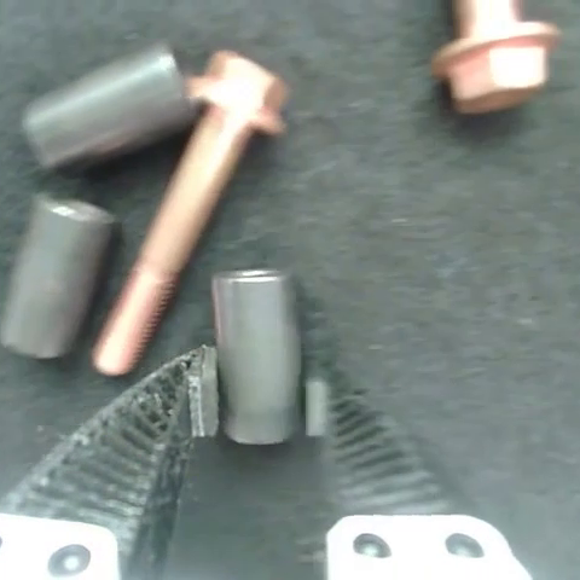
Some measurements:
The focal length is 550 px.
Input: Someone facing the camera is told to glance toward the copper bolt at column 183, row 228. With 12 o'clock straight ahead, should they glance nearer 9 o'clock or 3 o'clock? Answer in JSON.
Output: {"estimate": "3 o'clock"}
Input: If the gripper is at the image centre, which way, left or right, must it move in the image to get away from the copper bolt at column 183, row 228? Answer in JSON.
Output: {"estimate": "right"}
